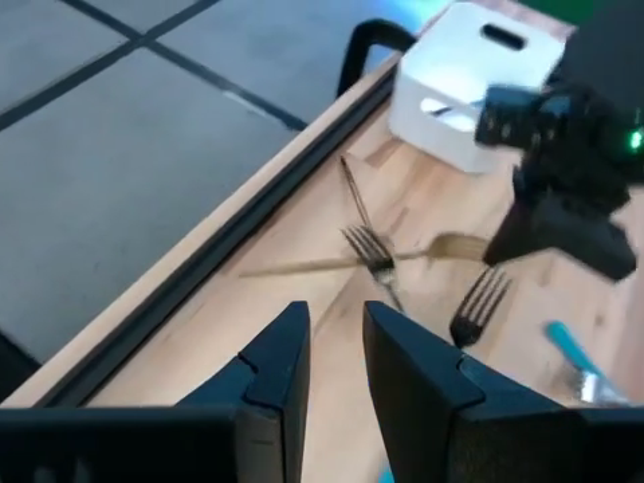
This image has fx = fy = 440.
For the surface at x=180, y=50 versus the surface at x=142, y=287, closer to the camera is the surface at x=142, y=287.
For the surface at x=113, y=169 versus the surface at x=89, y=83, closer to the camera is the surface at x=113, y=169.
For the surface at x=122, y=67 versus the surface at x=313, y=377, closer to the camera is the surface at x=313, y=377.
